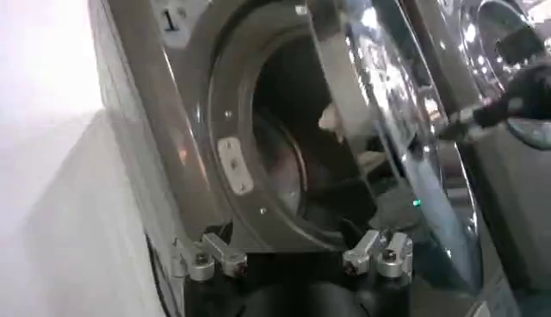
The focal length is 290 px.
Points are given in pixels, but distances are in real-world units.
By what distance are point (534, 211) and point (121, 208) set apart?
1192 millimetres

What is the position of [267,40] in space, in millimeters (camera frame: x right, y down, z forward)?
(-16, -214, 496)

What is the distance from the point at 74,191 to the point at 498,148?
1.226 metres

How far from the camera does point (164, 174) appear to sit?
37.2cm

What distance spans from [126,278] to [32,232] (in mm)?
301

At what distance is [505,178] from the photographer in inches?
27.69

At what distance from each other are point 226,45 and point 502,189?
739 mm

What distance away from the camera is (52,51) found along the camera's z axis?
3.255 feet

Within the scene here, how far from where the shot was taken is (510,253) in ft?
2.352

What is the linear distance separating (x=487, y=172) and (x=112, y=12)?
85.7 centimetres

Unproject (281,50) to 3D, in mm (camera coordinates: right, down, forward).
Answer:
(9, -205, 520)

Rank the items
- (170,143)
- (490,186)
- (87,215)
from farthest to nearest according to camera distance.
(87,215), (490,186), (170,143)

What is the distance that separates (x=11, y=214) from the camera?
0.813m

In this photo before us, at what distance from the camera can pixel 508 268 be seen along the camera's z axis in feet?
2.380

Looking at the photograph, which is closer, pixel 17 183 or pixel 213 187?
pixel 213 187

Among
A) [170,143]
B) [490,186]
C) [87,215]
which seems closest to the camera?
[170,143]

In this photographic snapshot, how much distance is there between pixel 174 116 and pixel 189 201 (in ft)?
0.372

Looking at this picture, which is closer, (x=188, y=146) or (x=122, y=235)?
(x=188, y=146)

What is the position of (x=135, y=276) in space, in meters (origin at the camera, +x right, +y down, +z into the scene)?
(-0.463, 0.378, 0.929)

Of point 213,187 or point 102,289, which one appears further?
point 102,289

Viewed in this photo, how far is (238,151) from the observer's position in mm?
432

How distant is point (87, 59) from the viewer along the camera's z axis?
1.042 m

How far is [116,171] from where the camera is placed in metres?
0.986
